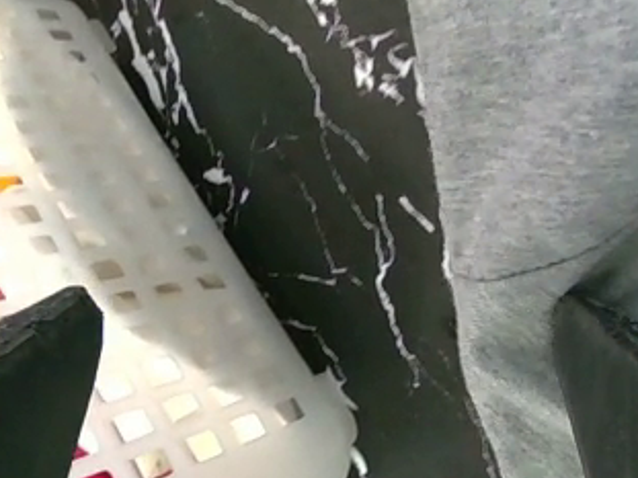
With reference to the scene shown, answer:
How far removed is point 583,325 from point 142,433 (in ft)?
0.336

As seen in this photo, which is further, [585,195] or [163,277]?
[163,277]

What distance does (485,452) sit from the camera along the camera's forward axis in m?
0.184

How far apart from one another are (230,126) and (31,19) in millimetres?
82

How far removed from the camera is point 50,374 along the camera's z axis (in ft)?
0.412

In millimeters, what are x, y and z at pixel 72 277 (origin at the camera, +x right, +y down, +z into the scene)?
(-61, 10, 201)

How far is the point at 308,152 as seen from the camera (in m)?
0.207

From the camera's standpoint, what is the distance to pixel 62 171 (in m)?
0.223

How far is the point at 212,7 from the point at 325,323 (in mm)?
94

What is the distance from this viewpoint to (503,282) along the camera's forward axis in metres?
0.141

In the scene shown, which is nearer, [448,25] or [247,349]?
[448,25]

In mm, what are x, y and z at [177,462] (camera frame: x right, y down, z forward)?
(-32, 50, 184)

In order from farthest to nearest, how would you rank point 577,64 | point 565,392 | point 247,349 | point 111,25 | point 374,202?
point 111,25
point 247,349
point 374,202
point 565,392
point 577,64

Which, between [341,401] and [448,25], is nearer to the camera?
[448,25]

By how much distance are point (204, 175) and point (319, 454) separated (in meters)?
0.095

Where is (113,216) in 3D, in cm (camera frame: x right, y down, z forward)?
(-5.7, -0.6, 22.2)

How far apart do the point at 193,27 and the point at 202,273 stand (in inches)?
2.87

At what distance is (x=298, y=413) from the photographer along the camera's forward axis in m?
0.213

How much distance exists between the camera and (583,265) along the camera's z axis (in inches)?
5.13

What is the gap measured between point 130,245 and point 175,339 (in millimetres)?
31

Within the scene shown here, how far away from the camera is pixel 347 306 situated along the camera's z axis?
0.212m

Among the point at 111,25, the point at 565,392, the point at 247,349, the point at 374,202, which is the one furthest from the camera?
the point at 111,25

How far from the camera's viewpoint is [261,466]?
19.7 centimetres
